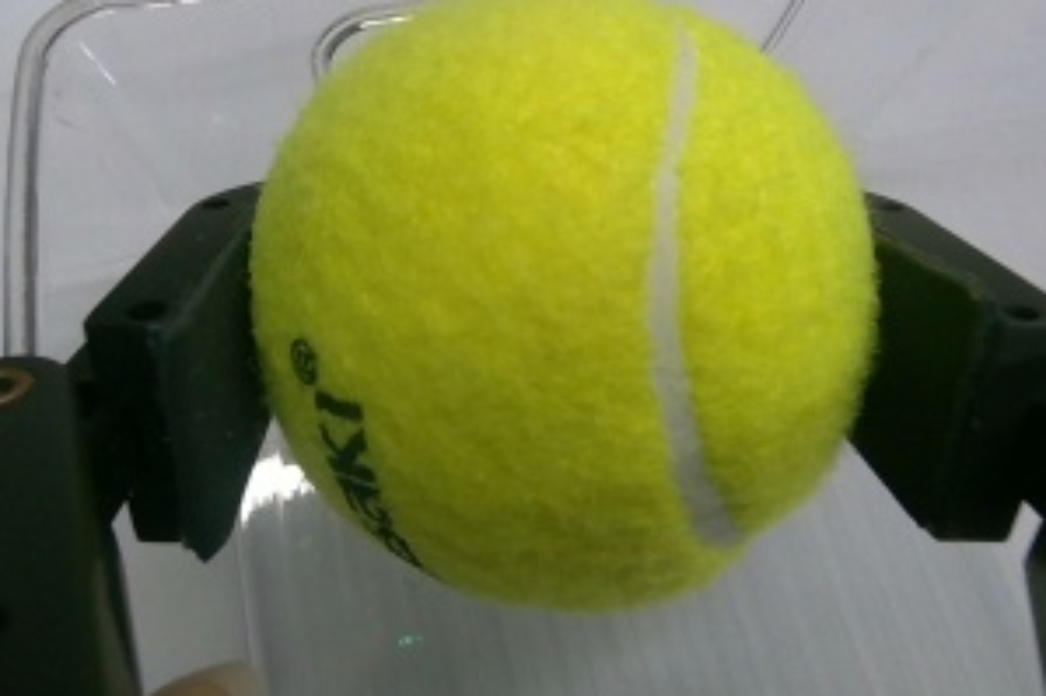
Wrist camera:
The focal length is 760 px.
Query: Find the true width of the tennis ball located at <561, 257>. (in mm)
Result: 53 millimetres
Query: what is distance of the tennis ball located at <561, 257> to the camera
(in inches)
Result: 2.0 inches
